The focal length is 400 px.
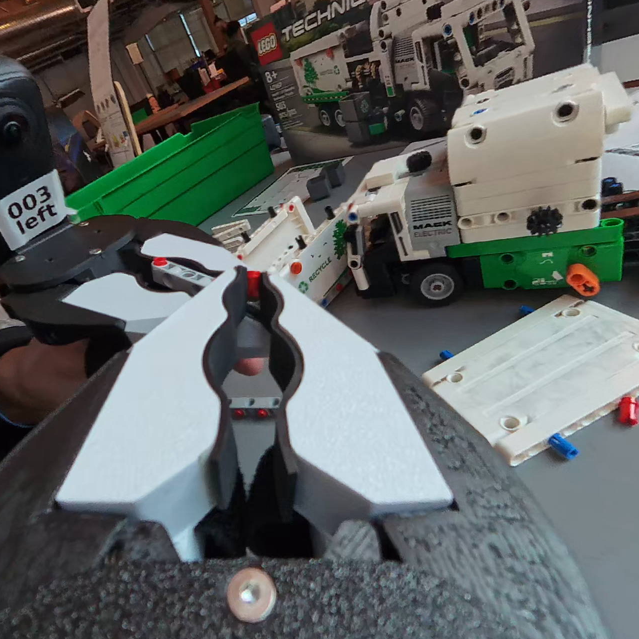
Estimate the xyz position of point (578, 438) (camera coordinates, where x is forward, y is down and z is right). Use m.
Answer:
(0.174, 0.046, 0.096)

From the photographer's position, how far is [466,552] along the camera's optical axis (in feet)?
0.202

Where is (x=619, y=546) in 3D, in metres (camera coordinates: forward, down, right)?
(0.143, 0.071, 0.091)

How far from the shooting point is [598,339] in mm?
199

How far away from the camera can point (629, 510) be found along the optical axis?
15.1cm

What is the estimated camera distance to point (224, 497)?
7.4cm

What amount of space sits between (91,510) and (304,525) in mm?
129

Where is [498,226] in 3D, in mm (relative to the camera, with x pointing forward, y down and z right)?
(215, -46, 84)

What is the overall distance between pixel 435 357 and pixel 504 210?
79 mm

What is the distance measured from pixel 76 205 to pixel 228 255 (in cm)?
58.0

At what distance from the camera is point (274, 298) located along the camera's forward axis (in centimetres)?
11.7

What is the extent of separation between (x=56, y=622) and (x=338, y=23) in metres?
0.556

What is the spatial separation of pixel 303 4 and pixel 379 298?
1.299 feet

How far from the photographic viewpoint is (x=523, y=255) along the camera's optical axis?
22.1 centimetres

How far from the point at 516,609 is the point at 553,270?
196mm

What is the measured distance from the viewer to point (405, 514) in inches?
2.59

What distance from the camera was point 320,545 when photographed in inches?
6.29

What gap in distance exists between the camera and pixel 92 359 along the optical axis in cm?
16.6
